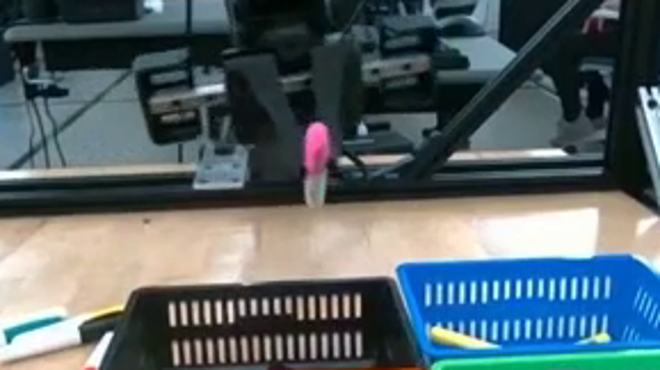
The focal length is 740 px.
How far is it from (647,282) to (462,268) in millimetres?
109

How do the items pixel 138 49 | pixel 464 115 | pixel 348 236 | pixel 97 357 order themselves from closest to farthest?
pixel 97 357, pixel 348 236, pixel 464 115, pixel 138 49

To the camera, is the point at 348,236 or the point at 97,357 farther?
the point at 348,236

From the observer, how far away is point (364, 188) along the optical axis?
0.765m

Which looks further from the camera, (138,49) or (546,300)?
(138,49)

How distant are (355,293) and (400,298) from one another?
0.038 m

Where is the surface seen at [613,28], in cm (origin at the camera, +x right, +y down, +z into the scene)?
(30.3, -16.5, 81.3)

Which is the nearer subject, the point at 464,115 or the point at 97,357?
the point at 97,357

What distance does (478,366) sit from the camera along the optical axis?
0.335m

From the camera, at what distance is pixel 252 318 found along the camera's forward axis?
430mm

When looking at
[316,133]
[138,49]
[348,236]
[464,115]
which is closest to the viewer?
[316,133]

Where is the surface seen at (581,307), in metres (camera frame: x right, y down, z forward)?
(0.157, 0.077, 0.456)

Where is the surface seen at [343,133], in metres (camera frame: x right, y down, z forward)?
(0.008, -0.029, 0.435)

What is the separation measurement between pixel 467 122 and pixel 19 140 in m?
3.435

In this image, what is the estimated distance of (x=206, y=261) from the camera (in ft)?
2.014

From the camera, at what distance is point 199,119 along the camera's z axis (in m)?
0.464

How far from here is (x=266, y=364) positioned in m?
0.431

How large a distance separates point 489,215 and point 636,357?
381mm

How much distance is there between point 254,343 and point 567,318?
195 millimetres

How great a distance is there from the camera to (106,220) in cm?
71.9

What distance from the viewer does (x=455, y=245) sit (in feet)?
2.100

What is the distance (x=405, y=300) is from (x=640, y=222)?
37.9 cm

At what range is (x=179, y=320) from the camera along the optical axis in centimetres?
42.7
